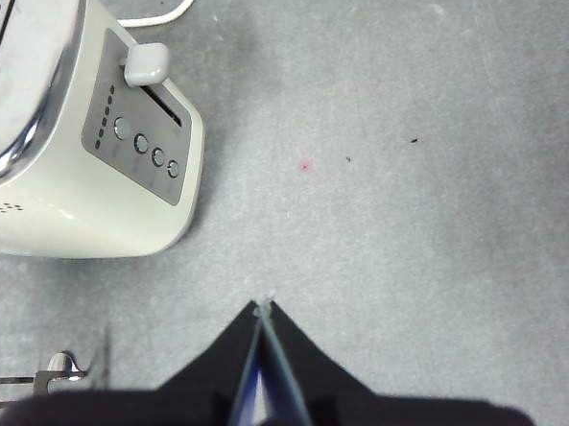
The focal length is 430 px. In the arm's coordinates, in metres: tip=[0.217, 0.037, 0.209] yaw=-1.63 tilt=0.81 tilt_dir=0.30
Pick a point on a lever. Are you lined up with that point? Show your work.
Lever: at (147, 64)
Where the gripper would land if it went straight down: (362, 358)
Gap right in the image ≈ -0.098 m
Gap up in the image ≈ 0.162 m
Image right, in the arm's axes = (cos(yaw), sin(yaw)) = (cos(-1.63), sin(-1.63)) = (-0.059, -0.998)
Image up, in the arm's axes = (-sin(yaw), cos(yaw)) = (0.998, -0.059)
Move = gap right × image right + gap up × image up = -0.098 × (-0.059, -0.998) + 0.162 × (0.998, -0.059) = (0.167, 0.088) m
Target = tip + move = (0.217, 0.037) + (0.167, 0.088) = (0.384, 0.125) m
Distance to move = √(0.167² + 0.088²) = 0.189 m
Lined up (within 0.02 m)? 0.189 ≥ 0.02, so no
